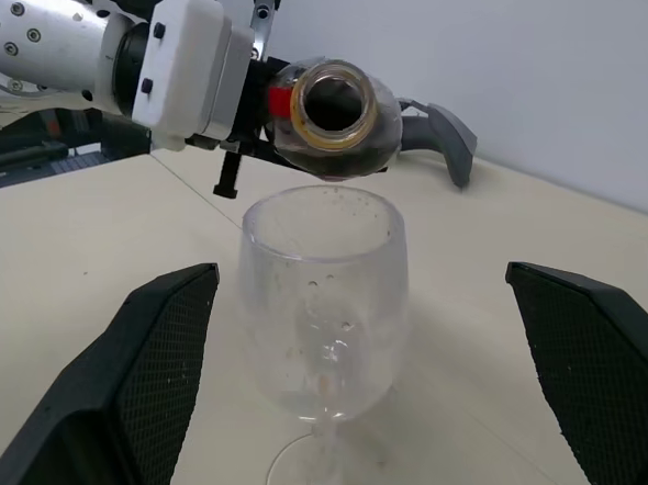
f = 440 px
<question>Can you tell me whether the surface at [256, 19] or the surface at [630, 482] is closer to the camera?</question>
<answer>the surface at [630, 482]</answer>
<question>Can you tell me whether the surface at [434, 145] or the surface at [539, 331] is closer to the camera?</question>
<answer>the surface at [539, 331]</answer>
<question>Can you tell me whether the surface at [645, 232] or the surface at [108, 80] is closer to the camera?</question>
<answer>the surface at [108, 80]</answer>
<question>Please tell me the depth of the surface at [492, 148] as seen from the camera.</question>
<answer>0.613 m</answer>
